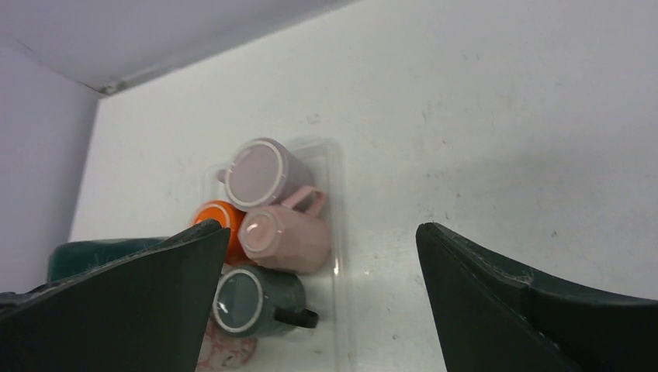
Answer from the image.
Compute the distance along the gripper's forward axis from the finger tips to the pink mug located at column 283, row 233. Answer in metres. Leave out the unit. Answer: 0.118
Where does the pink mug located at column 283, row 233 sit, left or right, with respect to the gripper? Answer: left
